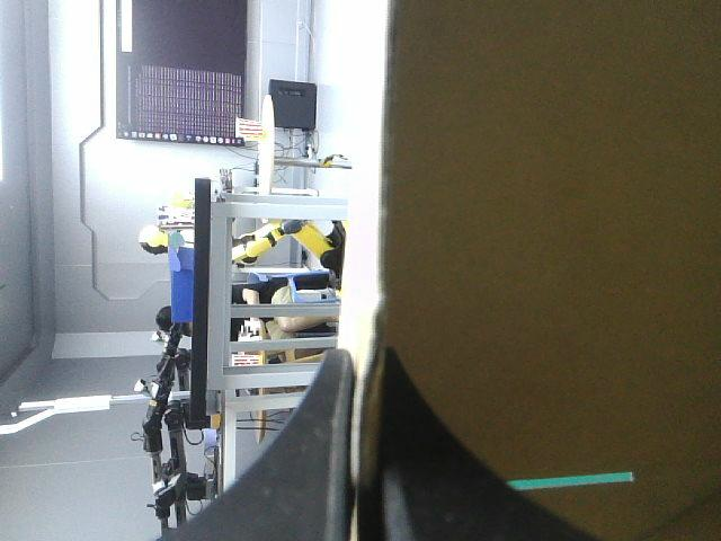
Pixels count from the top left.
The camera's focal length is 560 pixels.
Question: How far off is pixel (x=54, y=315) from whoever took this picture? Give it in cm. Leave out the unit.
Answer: 491.2

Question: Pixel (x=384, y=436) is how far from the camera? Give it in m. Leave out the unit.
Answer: 0.083

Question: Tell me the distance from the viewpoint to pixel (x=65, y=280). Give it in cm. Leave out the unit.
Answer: 487.2

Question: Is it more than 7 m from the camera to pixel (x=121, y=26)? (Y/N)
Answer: N

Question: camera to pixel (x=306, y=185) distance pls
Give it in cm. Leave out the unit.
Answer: 499.8

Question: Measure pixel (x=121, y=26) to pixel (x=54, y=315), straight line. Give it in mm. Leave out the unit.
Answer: 2522

